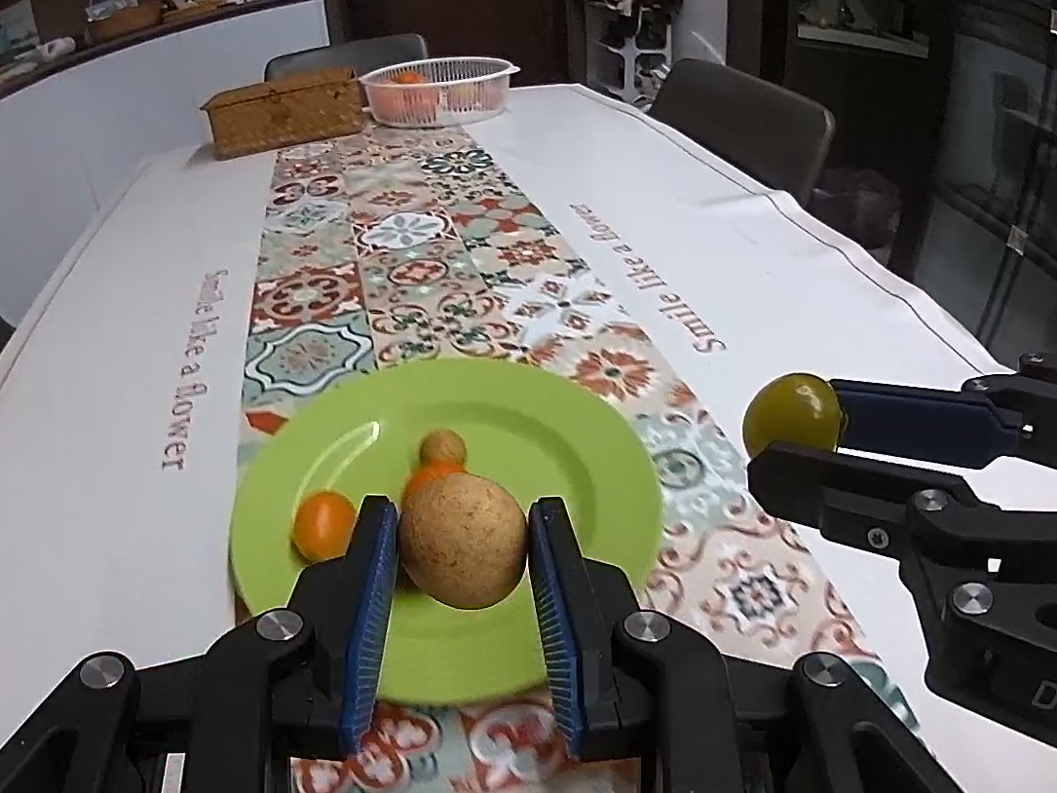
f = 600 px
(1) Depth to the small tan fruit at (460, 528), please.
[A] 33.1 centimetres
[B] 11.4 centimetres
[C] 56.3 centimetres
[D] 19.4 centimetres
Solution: [B]
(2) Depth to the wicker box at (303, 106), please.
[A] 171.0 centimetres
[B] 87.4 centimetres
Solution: [B]
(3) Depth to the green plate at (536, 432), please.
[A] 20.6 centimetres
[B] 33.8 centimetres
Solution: [B]
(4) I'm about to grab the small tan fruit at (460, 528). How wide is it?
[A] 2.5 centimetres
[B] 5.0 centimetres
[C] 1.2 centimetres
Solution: [A]
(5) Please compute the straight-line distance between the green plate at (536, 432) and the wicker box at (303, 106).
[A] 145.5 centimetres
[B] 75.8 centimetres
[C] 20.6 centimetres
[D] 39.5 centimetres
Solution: [B]
